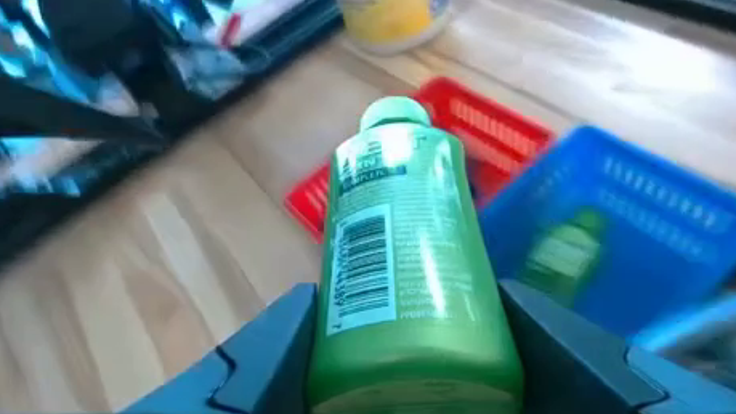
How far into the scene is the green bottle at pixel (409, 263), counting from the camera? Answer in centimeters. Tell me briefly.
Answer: 9.1 centimeters from the camera.
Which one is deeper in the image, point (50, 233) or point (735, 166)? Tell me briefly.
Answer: Point (50, 233) sits farther back.
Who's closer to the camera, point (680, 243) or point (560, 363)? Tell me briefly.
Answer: Closer: point (560, 363)
